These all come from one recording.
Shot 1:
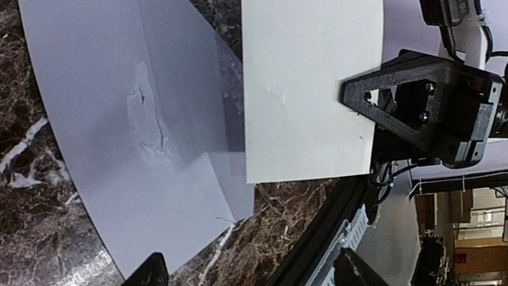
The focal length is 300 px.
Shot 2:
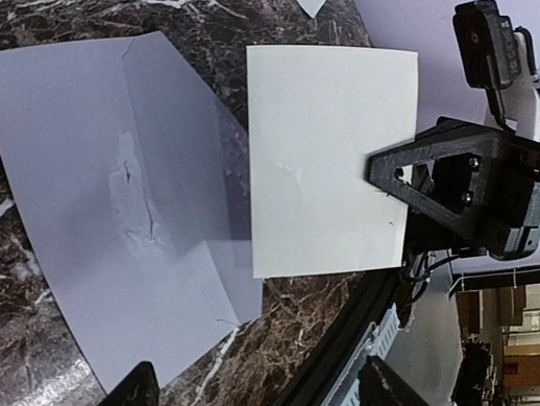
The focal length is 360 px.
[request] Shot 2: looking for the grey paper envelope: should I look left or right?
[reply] left
